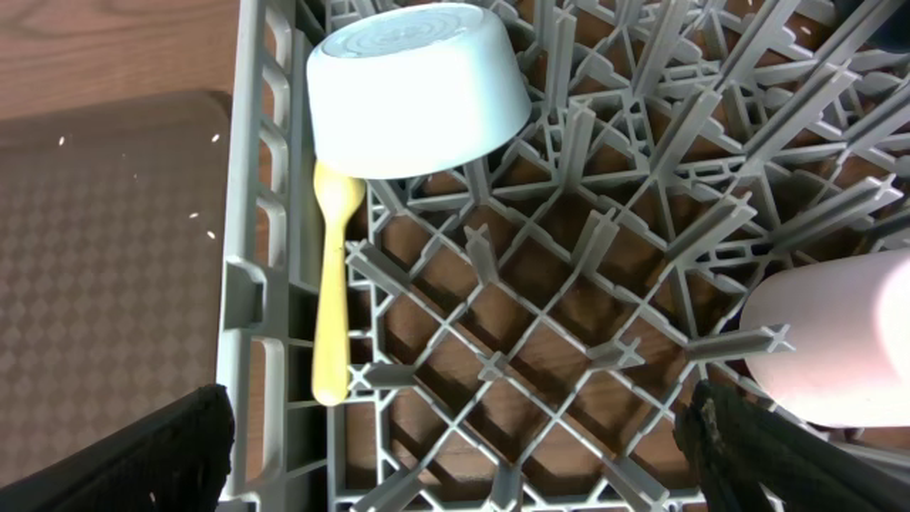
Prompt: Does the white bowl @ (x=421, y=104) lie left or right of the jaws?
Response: Left.

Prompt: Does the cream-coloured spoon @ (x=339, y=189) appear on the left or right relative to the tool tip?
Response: Left.

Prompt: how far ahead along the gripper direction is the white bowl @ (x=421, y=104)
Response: Roughly 13.3 cm.

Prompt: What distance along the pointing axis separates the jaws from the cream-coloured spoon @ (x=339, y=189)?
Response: Roughly 19.3 cm.

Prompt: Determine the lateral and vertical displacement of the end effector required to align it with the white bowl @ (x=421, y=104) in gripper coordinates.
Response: 1.3 cm left / 4.8 cm up.

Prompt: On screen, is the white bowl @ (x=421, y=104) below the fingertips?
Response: No.

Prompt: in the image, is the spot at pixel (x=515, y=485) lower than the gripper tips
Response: Yes.

